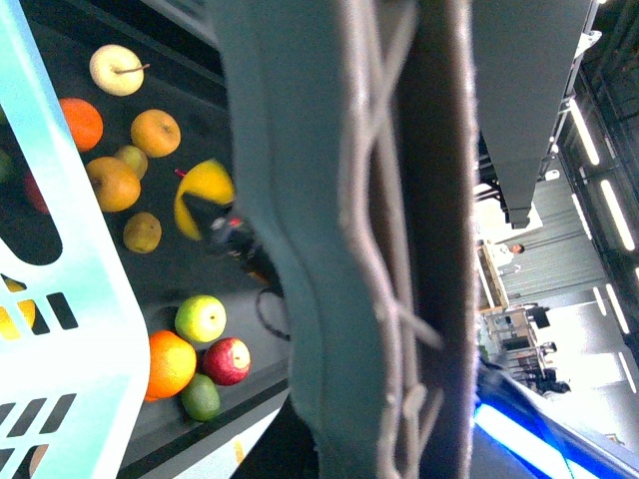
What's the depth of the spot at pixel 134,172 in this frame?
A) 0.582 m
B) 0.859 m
A) 0.582 m

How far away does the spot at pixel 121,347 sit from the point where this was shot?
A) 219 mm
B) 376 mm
A) 219 mm

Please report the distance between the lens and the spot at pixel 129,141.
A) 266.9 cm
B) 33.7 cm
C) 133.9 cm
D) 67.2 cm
D) 67.2 cm

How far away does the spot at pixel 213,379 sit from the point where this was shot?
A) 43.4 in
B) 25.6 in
B) 25.6 in

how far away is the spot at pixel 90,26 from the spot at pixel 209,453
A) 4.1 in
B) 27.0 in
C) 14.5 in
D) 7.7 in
B) 27.0 in

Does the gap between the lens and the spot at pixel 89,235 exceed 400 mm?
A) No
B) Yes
A) No

